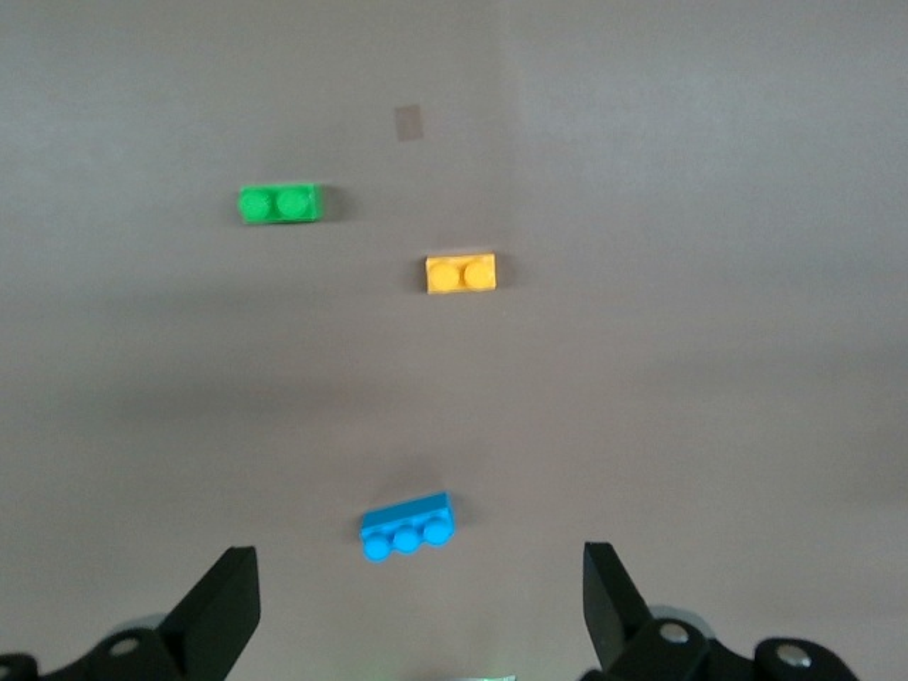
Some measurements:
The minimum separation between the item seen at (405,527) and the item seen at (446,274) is 8.8 inches.
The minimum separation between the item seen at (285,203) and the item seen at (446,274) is 4.1 inches.
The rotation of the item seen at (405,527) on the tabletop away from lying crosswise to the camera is 15°.
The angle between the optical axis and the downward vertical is 15°.
